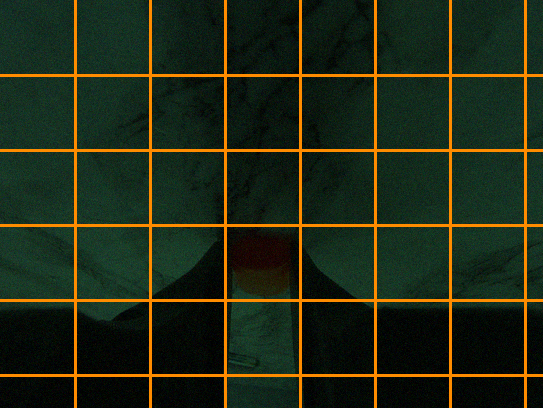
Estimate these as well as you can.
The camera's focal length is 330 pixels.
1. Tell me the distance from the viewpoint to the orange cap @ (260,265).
0.138 meters.
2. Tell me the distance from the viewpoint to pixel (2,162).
0.114 meters.
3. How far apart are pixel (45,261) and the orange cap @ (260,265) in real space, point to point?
0.139 meters.
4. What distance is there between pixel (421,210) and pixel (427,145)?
0.033 meters.
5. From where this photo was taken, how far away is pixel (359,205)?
0.117 meters.
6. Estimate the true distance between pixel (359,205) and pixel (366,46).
0.059 meters.
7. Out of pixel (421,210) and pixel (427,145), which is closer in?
Pixel (427,145).
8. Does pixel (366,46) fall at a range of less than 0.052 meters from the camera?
No.
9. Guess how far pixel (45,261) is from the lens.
0.192 meters.
